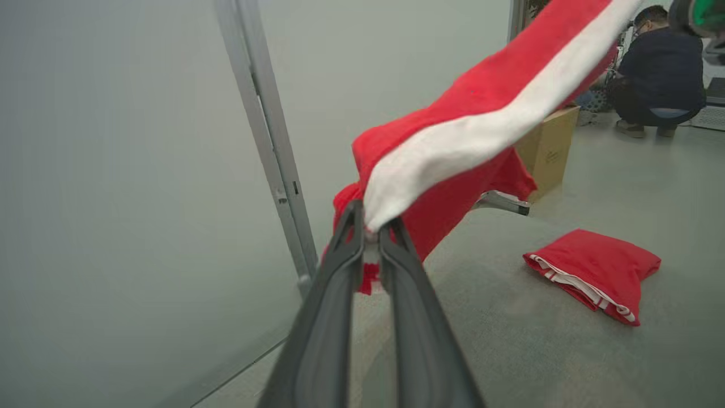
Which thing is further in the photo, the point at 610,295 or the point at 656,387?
the point at 610,295

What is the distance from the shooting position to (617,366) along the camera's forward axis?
0.32 meters

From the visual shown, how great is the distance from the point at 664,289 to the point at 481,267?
0.898ft

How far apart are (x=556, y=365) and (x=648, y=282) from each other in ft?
0.79

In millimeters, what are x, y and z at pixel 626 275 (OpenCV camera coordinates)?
(407, 124, 404)

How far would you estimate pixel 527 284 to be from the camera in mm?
440

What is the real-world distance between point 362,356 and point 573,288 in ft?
1.09

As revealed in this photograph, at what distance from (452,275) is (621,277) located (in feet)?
0.82

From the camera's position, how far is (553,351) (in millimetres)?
345

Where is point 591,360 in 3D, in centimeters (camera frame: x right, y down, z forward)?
(28.9, 20.8, 32.9)

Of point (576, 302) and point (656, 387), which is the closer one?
point (656, 387)

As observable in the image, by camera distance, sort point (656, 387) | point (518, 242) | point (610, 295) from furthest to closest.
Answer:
point (518, 242) > point (610, 295) > point (656, 387)

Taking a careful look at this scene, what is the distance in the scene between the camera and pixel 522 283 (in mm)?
443

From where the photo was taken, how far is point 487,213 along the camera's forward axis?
61.9 centimetres

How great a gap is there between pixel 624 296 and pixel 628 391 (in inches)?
5.24

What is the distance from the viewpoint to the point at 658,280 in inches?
16.38

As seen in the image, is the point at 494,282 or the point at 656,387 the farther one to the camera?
the point at 494,282

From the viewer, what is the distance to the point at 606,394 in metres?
0.30

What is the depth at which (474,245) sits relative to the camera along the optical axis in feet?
1.77

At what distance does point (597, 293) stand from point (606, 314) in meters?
0.03

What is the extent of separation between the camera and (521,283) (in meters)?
0.44

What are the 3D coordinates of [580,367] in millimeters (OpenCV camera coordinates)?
(270, 213, 324)

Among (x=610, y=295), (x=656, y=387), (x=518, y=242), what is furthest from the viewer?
(x=518, y=242)
